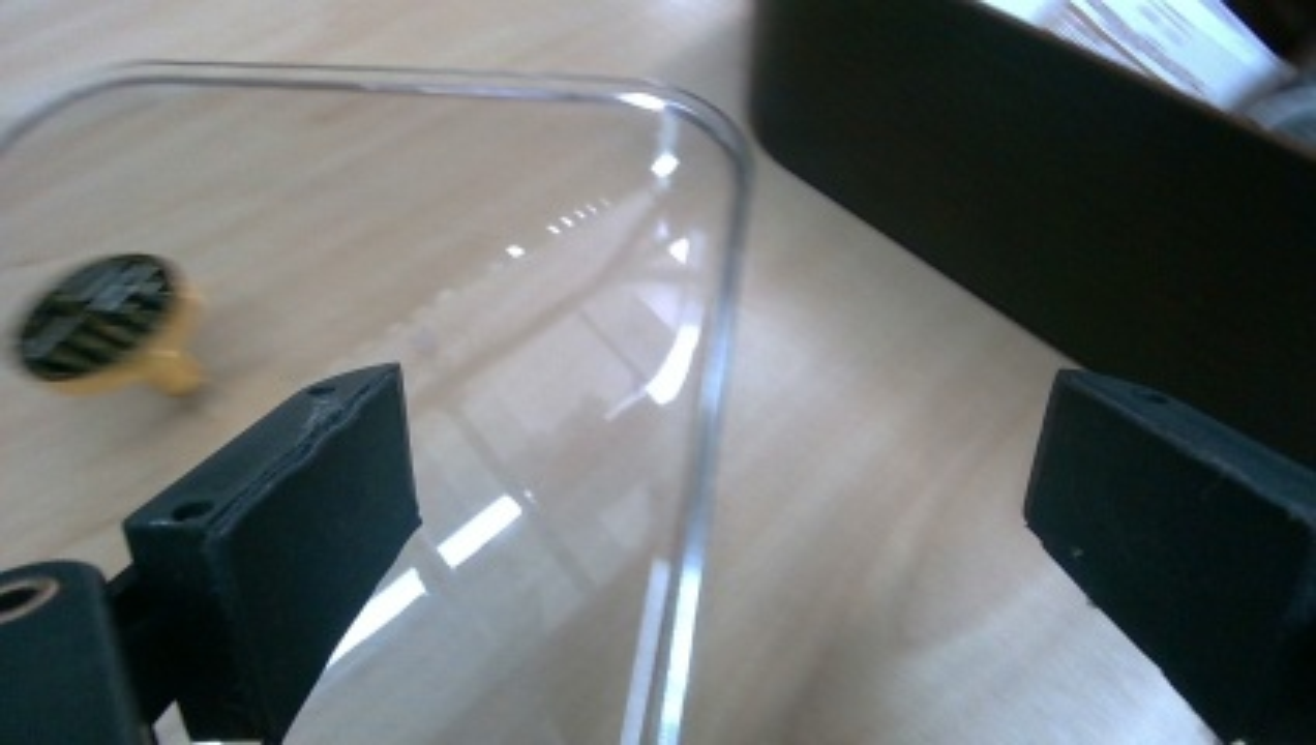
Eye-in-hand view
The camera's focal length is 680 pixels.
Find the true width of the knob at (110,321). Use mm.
33 millimeters.
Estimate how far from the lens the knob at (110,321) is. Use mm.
136 millimeters.
